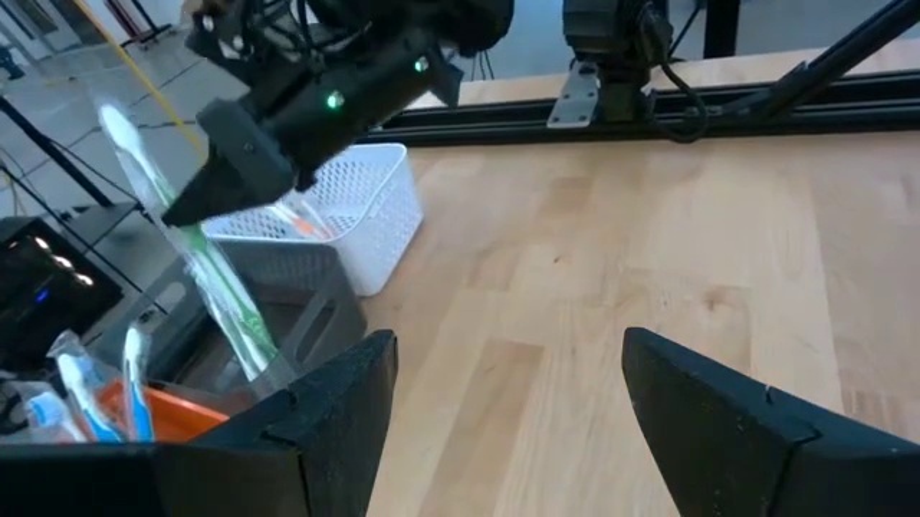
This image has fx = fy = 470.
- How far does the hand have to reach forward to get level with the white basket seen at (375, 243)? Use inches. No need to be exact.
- The white basket seen at (375, 243): 12 in.
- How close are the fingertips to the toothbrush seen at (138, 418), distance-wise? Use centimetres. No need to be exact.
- I estimate 36 cm.
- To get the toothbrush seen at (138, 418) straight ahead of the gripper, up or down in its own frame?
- In the gripper's frame, the vertical direction toward the toothbrush seen at (138, 418) is down.
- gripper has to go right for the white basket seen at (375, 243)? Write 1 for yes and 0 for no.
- 0
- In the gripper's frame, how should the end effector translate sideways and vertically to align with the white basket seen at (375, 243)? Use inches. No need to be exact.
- Move 4 in to the left and 3 in down.
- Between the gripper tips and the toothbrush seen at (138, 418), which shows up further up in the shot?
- In the shot, the gripper tips appear further up.
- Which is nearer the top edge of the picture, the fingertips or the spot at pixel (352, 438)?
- The fingertips are closer to the top edge than the spot at pixel (352, 438).
